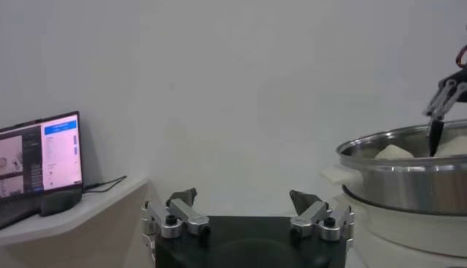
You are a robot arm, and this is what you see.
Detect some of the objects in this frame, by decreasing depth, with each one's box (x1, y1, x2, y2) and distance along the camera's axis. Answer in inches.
- black laptop: [0, 111, 82, 229]; 29.9 in
- stainless steel steamer pot: [337, 120, 467, 216]; 11.4 in

